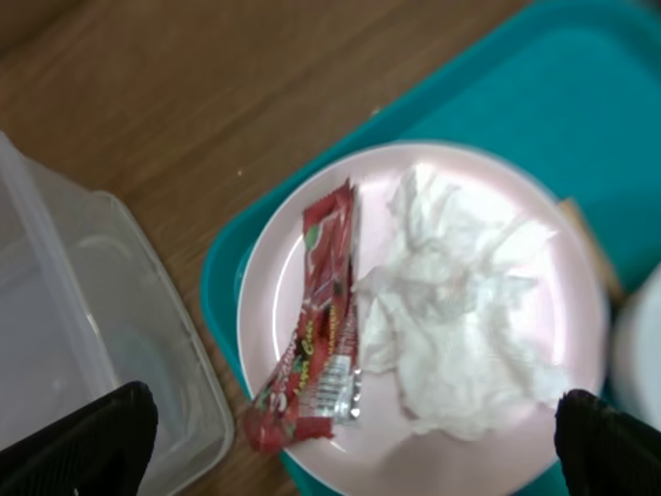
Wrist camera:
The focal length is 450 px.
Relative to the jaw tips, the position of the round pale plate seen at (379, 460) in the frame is lower.
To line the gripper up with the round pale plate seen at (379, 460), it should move 0.5 in right and 5.1 in down.
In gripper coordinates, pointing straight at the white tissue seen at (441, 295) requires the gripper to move down.
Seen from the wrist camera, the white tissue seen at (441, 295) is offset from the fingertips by 1.7 in right.
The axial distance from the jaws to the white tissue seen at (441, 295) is 5.0 in.
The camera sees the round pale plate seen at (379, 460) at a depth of 9.1 in.
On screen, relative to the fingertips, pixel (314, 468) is lower.
